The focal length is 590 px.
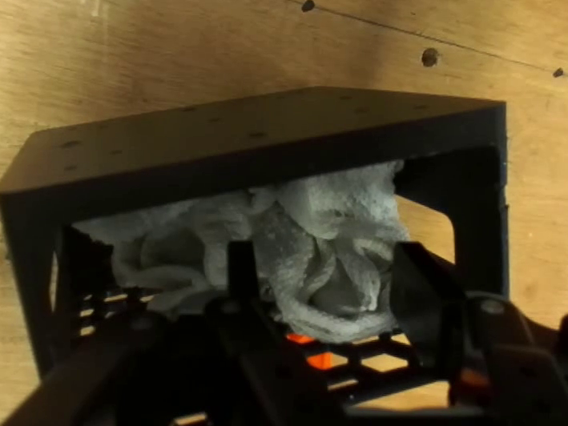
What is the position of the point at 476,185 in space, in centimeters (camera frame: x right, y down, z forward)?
(5.3, -0.8, 17.2)

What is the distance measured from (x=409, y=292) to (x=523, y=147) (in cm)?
20.7

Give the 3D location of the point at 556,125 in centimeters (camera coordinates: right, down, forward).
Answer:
(14.7, -4.8, 33.8)

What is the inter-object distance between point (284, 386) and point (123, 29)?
0.203 metres

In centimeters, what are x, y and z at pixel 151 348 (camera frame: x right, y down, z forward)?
(-2.5, 2.5, 10.9)

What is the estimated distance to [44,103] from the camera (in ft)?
0.811

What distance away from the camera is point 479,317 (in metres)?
0.127

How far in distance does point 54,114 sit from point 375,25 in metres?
0.158

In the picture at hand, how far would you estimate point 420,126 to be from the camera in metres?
0.150

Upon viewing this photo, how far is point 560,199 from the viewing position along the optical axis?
351 millimetres

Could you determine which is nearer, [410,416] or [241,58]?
[410,416]

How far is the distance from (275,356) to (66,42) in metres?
0.197

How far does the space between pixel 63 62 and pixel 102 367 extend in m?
0.183

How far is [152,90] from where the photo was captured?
10.29 inches

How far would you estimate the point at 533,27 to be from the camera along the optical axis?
12.51 inches

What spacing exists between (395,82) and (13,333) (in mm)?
222

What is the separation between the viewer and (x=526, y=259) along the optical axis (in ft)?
1.162

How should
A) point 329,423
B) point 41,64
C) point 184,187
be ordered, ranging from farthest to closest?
point 41,64, point 184,187, point 329,423

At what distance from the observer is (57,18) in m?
0.241

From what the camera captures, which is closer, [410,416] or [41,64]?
[410,416]

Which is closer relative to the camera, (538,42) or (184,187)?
(184,187)

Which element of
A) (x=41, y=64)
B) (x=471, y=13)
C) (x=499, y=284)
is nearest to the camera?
(x=499, y=284)

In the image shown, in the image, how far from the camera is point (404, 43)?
0.971ft
